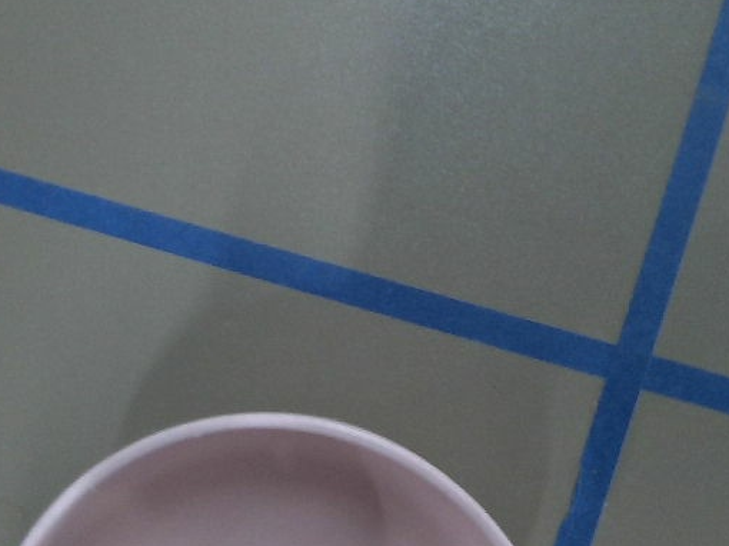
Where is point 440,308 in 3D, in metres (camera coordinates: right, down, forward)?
(0.022, 0.010, 0.192)

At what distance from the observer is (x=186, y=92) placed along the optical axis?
0.637 feet

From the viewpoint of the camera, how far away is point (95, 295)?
7.65 inches

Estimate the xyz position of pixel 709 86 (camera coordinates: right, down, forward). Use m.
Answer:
(0.097, -0.053, 0.190)

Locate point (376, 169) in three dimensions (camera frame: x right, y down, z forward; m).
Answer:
(0.003, -0.030, 0.193)

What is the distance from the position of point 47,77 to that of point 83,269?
5.8 cm

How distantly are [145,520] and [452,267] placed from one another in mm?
109

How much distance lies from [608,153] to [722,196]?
3.4cm

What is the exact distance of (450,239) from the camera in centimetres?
19.2

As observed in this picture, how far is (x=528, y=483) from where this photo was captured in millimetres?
191

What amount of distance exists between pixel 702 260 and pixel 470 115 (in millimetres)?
78

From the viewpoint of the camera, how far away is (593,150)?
191 mm

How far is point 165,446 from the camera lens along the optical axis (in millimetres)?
141

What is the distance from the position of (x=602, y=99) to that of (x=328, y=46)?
80 millimetres

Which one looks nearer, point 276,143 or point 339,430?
point 339,430

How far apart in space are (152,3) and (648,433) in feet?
0.626

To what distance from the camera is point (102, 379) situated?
19.4 centimetres

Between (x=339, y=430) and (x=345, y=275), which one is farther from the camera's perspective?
(x=345, y=275)

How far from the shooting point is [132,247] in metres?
0.194

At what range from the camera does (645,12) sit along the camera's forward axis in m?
0.191

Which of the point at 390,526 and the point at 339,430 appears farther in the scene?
the point at 390,526
